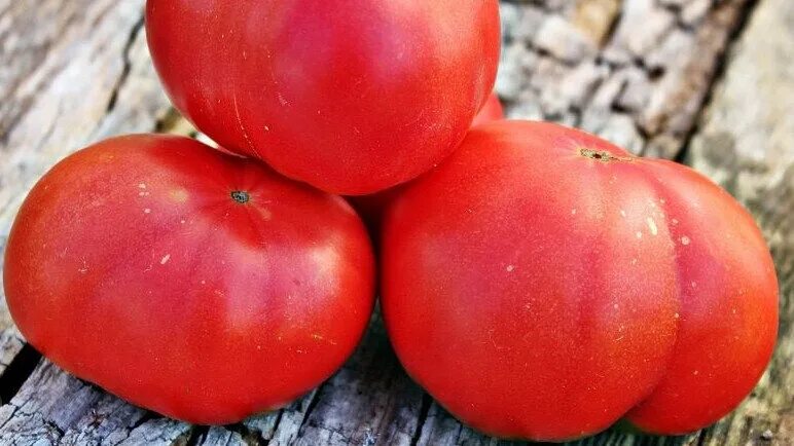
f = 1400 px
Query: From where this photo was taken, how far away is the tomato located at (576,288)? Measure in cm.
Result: Approx. 33.8 centimetres
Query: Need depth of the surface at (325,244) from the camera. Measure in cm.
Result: Approx. 35.5 centimetres
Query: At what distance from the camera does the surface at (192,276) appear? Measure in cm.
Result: Approx. 33.8 centimetres
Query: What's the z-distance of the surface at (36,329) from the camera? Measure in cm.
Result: Approx. 35.2 centimetres
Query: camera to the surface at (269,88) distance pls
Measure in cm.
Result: Approx. 32.9 centimetres
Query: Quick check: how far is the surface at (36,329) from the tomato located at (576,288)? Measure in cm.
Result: Approx. 13.6 centimetres
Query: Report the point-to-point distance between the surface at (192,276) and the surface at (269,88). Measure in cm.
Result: Approx. 4.9 centimetres
